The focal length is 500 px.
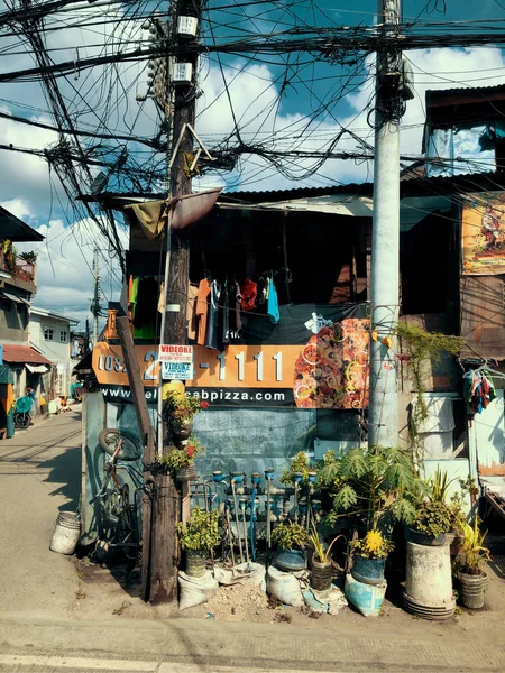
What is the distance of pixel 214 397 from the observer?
928cm

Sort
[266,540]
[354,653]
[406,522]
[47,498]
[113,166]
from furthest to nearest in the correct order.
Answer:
[47,498] > [113,166] > [266,540] > [406,522] > [354,653]

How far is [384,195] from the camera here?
7941 millimetres

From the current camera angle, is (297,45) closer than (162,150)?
Yes

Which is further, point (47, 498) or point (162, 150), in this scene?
point (47, 498)

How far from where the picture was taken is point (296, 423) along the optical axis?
909cm

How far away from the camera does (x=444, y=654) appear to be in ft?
19.1

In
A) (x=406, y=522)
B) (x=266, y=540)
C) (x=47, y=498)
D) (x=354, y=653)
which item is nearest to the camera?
(x=354, y=653)

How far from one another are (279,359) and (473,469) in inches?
160

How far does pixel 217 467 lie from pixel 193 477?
191 centimetres

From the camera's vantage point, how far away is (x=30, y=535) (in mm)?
9344

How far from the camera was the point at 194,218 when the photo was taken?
7.45 meters

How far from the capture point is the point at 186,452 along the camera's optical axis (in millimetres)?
7090

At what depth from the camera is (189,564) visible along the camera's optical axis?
7082 mm

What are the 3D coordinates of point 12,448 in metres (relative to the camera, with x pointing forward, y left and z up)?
(20.33, 9.74, -4.54)

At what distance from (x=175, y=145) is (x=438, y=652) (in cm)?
757

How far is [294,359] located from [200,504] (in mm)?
3114

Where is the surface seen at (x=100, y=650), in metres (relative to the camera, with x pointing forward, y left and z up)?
(5.78, 1.76, -3.62)

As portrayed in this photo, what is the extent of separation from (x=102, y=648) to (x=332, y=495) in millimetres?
3566

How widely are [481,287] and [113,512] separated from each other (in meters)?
7.73

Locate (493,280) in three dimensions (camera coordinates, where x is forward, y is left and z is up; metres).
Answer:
(9.20, -4.43, 1.02)

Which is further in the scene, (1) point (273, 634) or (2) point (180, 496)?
(2) point (180, 496)

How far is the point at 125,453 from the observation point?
9344 millimetres
